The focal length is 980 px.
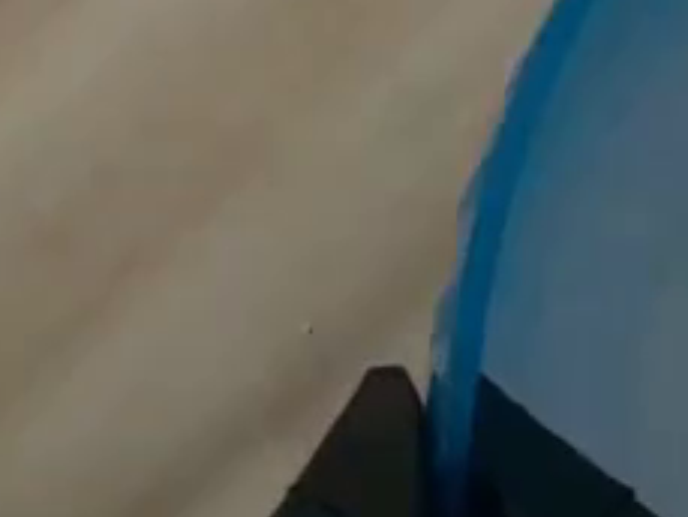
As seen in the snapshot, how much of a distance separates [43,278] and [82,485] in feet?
0.221

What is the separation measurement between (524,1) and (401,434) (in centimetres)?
26.2

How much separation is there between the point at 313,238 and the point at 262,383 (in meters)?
0.049

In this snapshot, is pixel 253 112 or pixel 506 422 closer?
pixel 506 422

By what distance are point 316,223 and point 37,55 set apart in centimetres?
11.0

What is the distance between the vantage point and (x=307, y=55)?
1.062ft

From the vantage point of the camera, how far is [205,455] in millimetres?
308

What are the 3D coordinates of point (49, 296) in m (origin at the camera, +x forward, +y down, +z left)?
(0.317, 0.012, 0.095)

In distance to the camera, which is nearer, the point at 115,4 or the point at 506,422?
the point at 506,422

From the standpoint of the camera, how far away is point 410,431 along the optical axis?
0.090 metres

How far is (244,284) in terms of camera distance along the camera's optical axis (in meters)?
0.315

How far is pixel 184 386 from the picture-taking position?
31.1cm

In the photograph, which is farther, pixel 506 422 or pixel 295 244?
pixel 295 244

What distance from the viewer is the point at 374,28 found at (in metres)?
0.324

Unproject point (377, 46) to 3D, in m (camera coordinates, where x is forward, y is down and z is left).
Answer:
(0.323, -0.070, -0.011)

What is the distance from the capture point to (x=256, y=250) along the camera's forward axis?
12.44 inches

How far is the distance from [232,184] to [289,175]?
1.9 cm

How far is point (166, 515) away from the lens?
30.6 centimetres

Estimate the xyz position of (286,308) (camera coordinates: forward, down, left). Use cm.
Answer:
(31.3, 1.6, 1.8)

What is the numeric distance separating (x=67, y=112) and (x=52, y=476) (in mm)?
118

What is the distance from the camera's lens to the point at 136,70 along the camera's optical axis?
0.325 meters
